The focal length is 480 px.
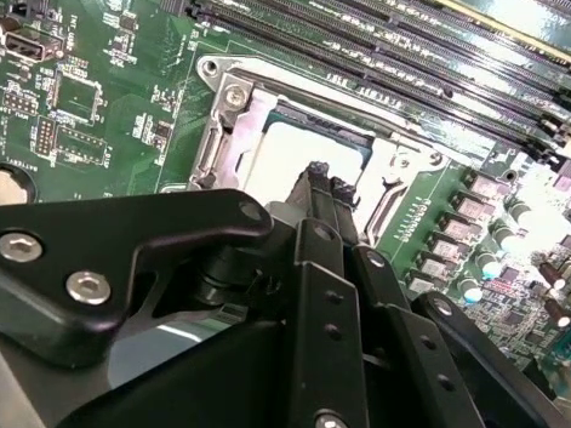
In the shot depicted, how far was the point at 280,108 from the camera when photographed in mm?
182

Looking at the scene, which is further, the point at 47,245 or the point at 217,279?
the point at 217,279

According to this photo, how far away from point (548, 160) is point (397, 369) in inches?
5.02

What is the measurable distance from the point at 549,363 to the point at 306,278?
0.201 metres

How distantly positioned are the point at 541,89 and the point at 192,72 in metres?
0.128

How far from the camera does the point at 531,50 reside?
0.171 meters

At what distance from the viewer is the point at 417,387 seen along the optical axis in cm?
7.9

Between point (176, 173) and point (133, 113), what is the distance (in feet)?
0.095

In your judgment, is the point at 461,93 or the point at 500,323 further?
the point at 500,323

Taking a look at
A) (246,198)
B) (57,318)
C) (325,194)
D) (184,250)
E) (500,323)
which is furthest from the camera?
(500,323)

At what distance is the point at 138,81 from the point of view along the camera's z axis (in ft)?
0.599

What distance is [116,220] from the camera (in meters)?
0.088

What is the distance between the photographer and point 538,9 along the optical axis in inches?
6.53

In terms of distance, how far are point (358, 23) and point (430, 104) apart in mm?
40

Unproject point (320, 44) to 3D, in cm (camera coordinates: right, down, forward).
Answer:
(1.2, -6.0, 17.2)

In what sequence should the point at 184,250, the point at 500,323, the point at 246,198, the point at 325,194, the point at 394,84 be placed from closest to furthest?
the point at 184,250, the point at 246,198, the point at 325,194, the point at 394,84, the point at 500,323

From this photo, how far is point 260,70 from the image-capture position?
17.8 centimetres

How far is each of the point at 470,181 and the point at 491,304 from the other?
68mm

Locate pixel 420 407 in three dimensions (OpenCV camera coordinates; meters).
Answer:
(0.021, 0.031, 0.076)

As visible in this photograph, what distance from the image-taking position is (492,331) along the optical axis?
0.231 meters

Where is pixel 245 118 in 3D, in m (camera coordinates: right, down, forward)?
(-0.015, -0.035, 0.180)

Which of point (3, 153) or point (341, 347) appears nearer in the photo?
point (341, 347)

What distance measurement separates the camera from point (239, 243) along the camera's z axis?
0.344 feet
